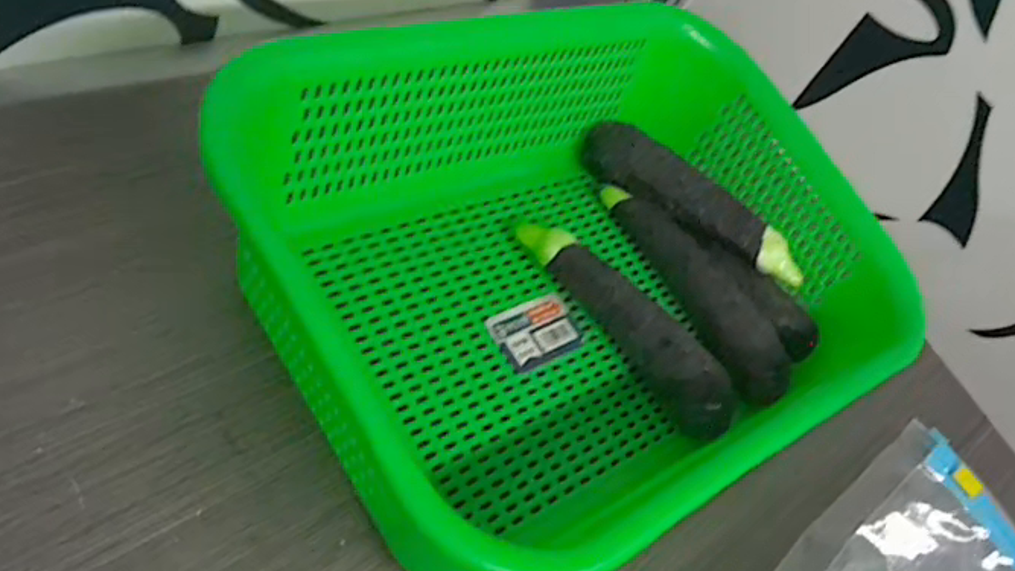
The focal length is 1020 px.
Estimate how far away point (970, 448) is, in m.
0.732
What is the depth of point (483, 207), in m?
0.592
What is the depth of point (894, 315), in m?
0.610
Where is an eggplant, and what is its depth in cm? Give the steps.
Position in the image: (624, 154)
Edge pixels: (584, 135), (790, 253)
Span in the image = √((790 − 584)² + (253 − 135)²) = 237 px
Actual span ≈ 14.4 cm
Distance = focal length × actual span ÷ span in the image = 1020 × 14.4 ÷ 237 = 62.0 cm
